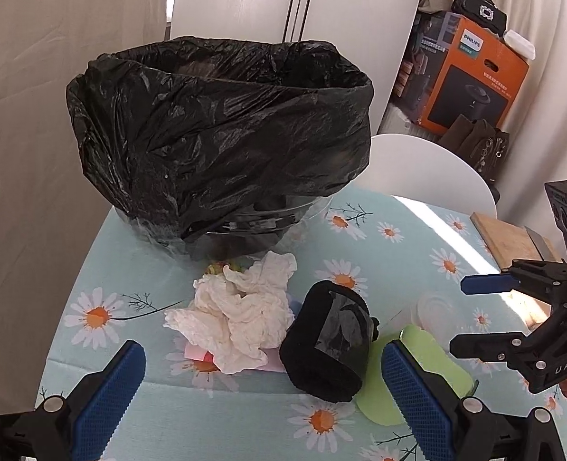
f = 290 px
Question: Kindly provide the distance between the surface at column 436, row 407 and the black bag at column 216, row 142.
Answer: roughly 0.152 meters

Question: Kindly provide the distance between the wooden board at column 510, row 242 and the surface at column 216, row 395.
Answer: roughly 0.565 meters

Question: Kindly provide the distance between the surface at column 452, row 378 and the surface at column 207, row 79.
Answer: roughly 0.222 meters

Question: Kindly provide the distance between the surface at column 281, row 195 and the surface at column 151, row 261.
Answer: roughly 0.156 meters

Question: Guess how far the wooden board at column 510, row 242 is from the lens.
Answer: roughly 0.442 meters

